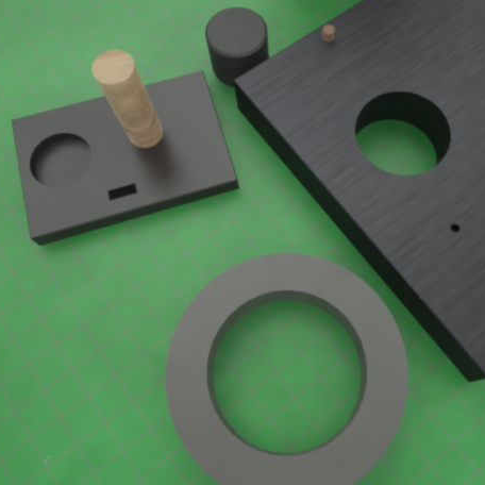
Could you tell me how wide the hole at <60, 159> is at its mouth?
35 mm

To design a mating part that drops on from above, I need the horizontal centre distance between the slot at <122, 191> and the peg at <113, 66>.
39 mm

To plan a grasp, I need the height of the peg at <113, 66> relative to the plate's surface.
60 mm

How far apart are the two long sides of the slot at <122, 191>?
6 mm

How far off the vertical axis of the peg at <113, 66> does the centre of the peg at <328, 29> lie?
119 mm

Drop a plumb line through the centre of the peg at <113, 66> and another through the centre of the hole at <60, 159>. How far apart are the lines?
50 mm

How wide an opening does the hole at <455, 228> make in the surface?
5 mm

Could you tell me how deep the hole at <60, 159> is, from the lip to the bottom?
7 mm

